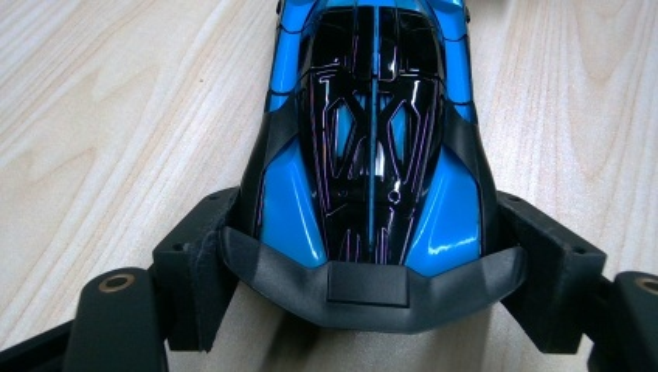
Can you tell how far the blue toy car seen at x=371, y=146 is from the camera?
The camera is 7.7 centimetres from the blue toy car seen at x=371, y=146.
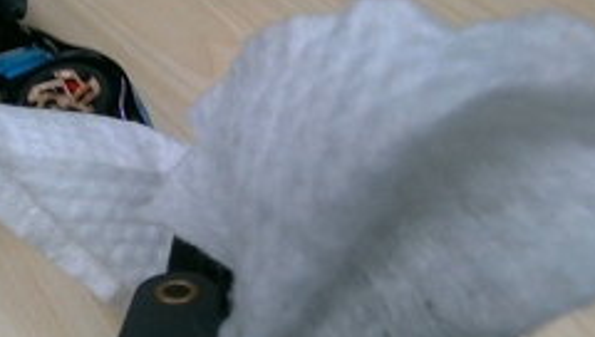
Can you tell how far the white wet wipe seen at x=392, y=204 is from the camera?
The camera is 6.4 centimetres from the white wet wipe seen at x=392, y=204.
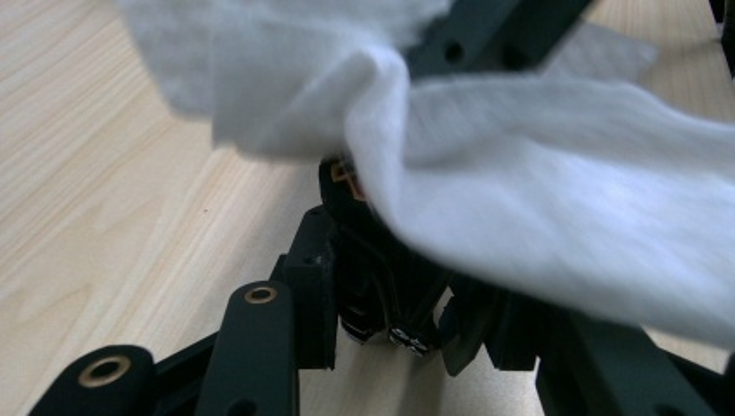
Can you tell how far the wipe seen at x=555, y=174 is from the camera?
The camera is 4.5 centimetres from the wipe seen at x=555, y=174.
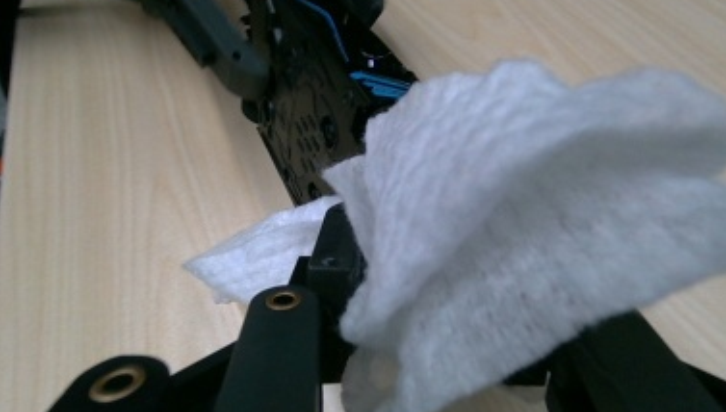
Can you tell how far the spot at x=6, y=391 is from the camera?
The camera is 14.3 centimetres from the spot at x=6, y=391.
